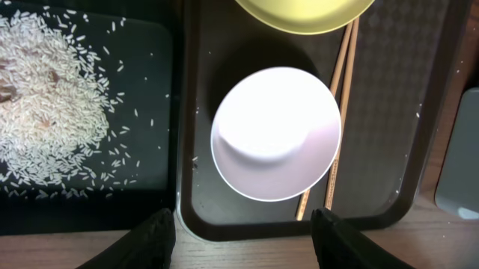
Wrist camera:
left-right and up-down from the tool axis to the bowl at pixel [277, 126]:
Right: 38 mm / down: 32 mm
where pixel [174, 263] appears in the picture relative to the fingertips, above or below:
Below
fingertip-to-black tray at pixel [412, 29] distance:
296 mm
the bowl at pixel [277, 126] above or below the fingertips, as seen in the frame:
Above
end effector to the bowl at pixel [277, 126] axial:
161 mm
